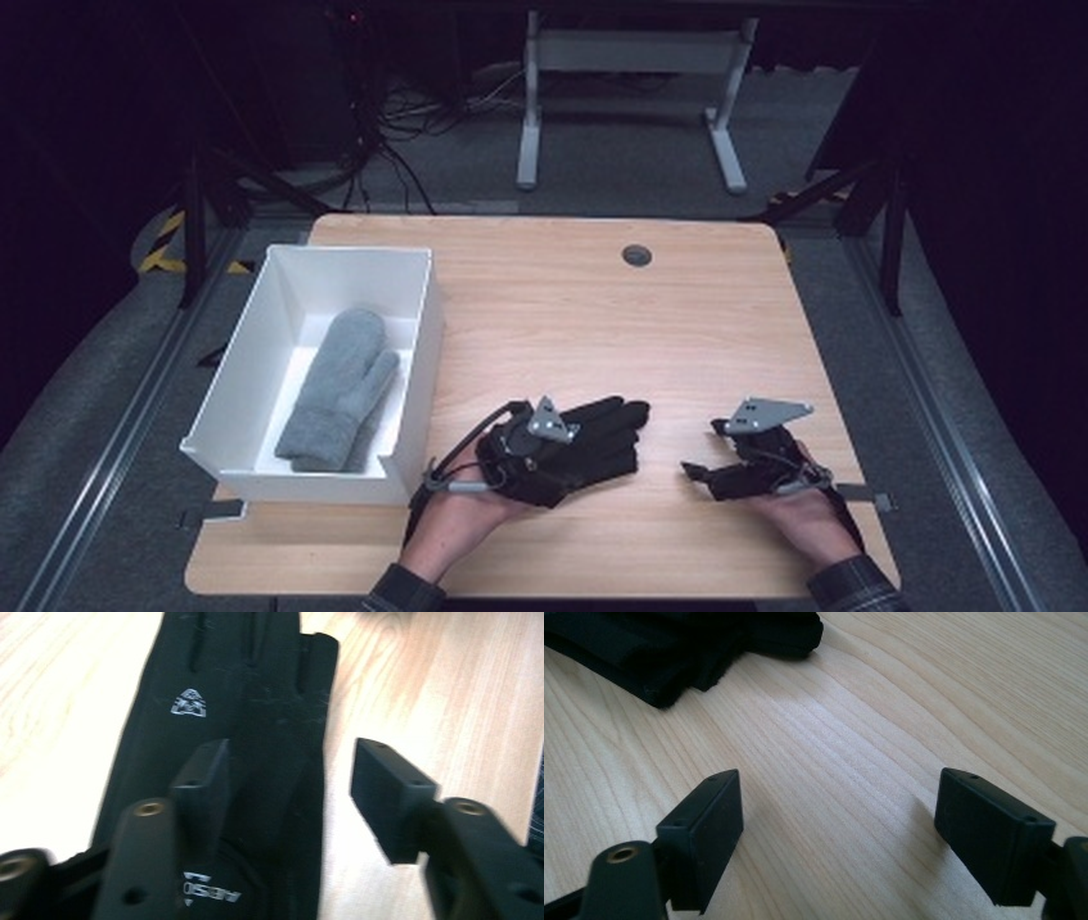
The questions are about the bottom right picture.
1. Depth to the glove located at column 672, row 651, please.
The glove located at column 672, row 651 is at a depth of 119 millimetres.
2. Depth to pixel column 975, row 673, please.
Pixel column 975, row 673 is at a depth of 138 millimetres.
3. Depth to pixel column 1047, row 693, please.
Pixel column 1047, row 693 is at a depth of 134 millimetres.
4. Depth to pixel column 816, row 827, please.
Pixel column 816, row 827 is at a depth of 103 millimetres.
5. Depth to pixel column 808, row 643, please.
Pixel column 808, row 643 is at a depth of 133 millimetres.
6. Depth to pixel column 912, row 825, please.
Pixel column 912, row 825 is at a depth of 104 millimetres.
